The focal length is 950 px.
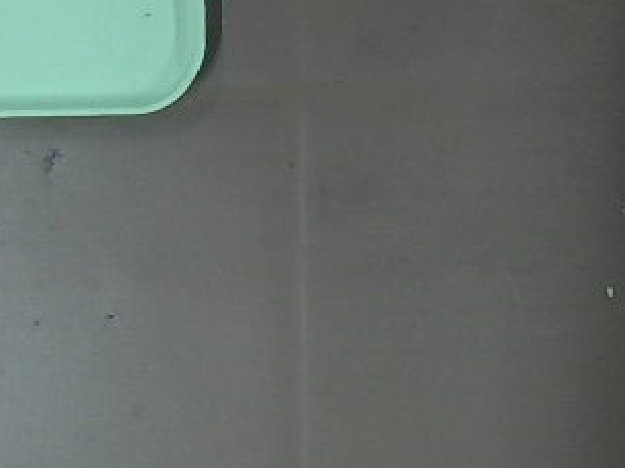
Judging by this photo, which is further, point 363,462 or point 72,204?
point 363,462

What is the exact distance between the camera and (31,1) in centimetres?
44.2

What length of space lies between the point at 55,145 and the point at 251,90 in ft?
0.318

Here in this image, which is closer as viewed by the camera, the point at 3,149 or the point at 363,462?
the point at 3,149

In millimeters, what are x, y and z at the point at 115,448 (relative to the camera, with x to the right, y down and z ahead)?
(-102, 111, 478)

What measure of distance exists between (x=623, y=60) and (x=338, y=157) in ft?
0.465

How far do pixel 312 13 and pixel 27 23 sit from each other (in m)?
0.132

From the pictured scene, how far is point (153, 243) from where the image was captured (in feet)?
1.520

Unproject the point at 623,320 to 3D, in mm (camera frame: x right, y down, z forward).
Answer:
(158, 44, 485)

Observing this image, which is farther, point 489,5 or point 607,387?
point 607,387

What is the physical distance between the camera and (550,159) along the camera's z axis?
470mm

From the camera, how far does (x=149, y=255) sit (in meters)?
0.464

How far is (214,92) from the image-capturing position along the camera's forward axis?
45.5cm

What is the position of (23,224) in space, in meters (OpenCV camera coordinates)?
(-0.141, -0.005, 0.458)

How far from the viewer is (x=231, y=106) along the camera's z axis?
0.456m

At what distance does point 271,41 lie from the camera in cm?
45.3

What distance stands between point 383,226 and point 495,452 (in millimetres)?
135

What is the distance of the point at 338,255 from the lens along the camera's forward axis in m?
0.470

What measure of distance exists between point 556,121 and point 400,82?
78 millimetres

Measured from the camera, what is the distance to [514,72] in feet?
1.517

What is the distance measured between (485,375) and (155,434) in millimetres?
173
